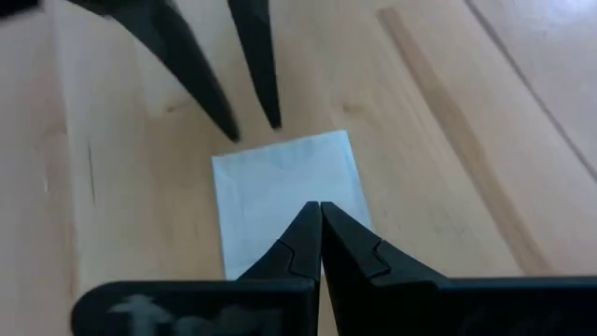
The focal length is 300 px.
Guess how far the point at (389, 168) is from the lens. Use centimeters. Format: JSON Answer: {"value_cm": 13.3}
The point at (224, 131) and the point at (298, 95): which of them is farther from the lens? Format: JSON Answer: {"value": "point at (298, 95)"}
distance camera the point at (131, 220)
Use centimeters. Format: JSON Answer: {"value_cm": 14.2}
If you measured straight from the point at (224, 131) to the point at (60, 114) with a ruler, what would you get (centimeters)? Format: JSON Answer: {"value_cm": 11.6}
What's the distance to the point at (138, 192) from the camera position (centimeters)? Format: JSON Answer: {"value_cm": 14.6}
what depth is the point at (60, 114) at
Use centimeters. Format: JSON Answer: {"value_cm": 16.7}
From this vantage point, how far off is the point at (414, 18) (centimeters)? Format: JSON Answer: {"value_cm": 15.5}
